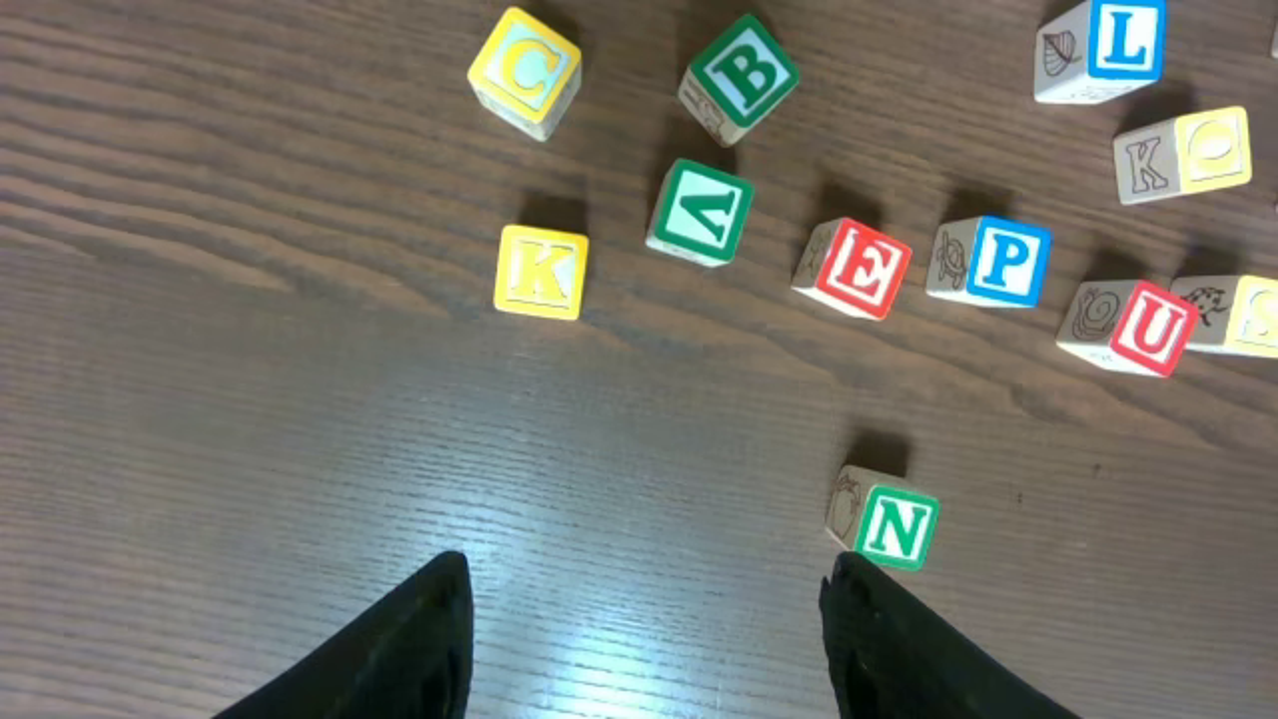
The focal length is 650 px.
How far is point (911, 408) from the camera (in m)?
0.28
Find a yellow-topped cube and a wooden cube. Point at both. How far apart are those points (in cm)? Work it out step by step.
Yellow-topped cube: at (544, 252), depth: about 22.8 cm
Wooden cube: at (849, 276), depth: about 23.9 cm
Gap across the image: about 11.1 cm
Depth gap = 23.9 - 22.8 = 1.1 cm
Distance = sqrt(gap across the image^2 + depth gap^2) = sqrt(11.1^2 + 1.1^2) = 11.2 cm
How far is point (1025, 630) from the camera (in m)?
0.29
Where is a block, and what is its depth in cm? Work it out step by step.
Location: (743, 76)
Edge pixels: (697, 117), (777, 46)
Size in the image = sqrt((777 - 697)^2 + (117 - 46)^2) = 107 px
Actual size: about 3.8 cm
Distance from the camera = focal length * actual size / size in the image = 650 * 3.8 / 107 = 23.1 cm
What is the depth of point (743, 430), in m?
0.27
